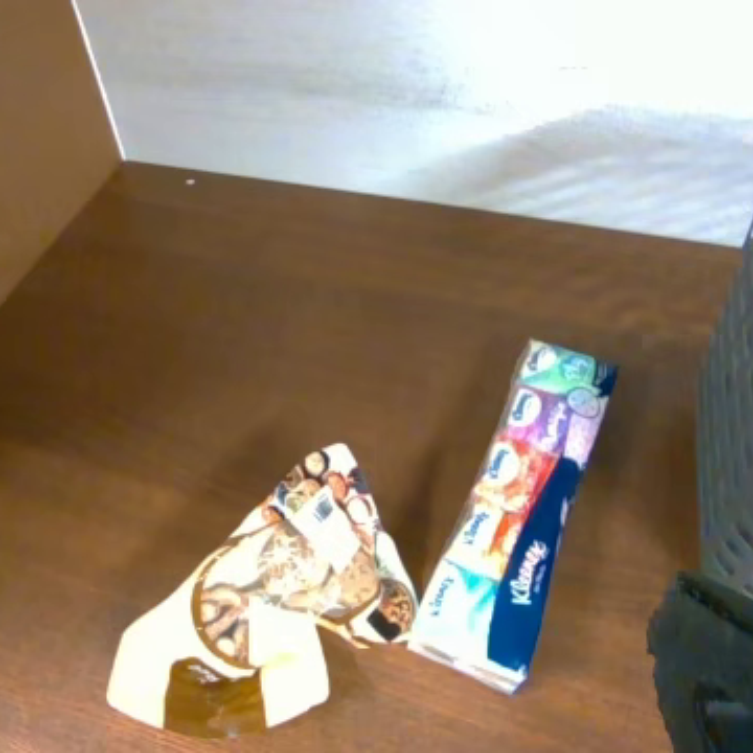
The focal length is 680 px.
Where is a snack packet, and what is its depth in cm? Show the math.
Location: (220, 666)
Endpoints: (210, 557), (328, 679)
Apparent size = √((328 − 210)² + (679 − 557)²) = 170 px
True size ≈ 11.1 cm
Depth = focal length × true size ÷ apparent size = 680 × 11.1 ÷ 170 = 44.4 cm
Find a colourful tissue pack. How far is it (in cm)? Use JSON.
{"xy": [482, 609], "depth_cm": 42.6}
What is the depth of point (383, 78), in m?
0.672
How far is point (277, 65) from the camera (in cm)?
70.1
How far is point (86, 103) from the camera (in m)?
0.786
